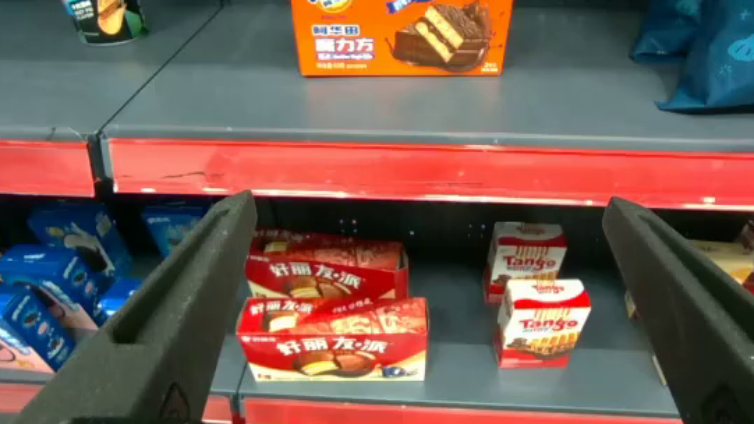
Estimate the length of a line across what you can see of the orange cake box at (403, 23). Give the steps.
Real size: about 17.0 cm
Edges: (294, 23), (509, 23)
Size in pixels = 509 - 294 = 215 px
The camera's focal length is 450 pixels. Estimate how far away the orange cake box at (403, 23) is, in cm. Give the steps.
Distance = focal length * real size / size in pixels = 450 * 17.0 / 215 = 35.6 cm
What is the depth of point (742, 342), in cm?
7.7
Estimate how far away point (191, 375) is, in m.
0.08
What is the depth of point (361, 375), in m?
0.61
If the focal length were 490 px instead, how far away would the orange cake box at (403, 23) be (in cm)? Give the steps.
Distance = focal length * real size / size in pixels = 490 * 17.0 / 215 = 38.7 cm
